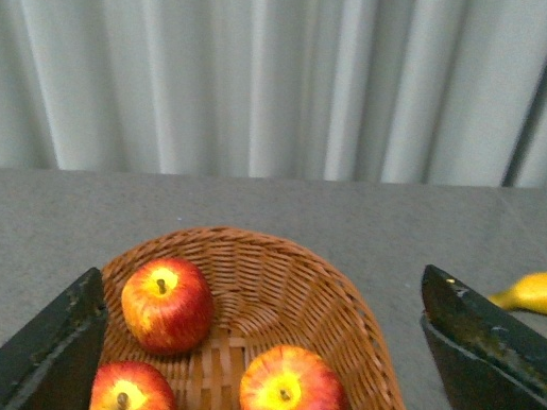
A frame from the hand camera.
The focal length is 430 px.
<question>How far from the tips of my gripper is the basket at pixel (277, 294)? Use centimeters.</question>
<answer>29.4 centimeters</answer>
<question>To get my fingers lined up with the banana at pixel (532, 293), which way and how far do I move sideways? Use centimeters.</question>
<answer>28.1 centimeters right</answer>
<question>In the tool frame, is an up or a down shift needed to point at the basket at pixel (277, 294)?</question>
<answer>down</answer>
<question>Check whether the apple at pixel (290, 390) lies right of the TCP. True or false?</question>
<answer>true</answer>
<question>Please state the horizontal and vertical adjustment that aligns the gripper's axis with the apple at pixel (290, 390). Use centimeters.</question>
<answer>3.7 centimeters right and 16.9 centimeters down</answer>
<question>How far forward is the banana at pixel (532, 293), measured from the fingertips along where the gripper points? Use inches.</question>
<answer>8.0 inches</answer>
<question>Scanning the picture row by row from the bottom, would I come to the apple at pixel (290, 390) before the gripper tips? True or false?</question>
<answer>true</answer>
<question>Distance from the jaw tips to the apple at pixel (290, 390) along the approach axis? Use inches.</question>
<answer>3.2 inches</answer>
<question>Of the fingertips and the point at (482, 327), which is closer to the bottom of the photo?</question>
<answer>the point at (482, 327)</answer>
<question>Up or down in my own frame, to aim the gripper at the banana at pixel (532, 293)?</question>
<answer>down</answer>
